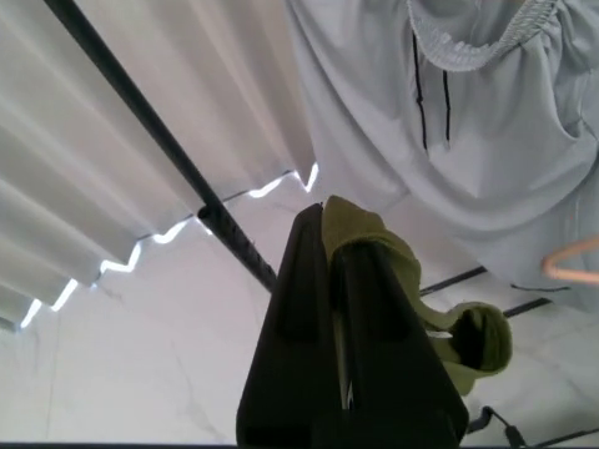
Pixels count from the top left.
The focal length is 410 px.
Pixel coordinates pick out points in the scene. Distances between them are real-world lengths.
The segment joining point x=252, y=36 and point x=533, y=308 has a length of 1.06 m.
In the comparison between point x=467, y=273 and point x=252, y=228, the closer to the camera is point x=467, y=273.
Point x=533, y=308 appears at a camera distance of 1.08 m.
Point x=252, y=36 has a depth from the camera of 1.11 m.
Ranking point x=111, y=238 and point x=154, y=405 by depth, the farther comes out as point x=111, y=238.
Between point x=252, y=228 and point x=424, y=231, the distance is 0.63 m.
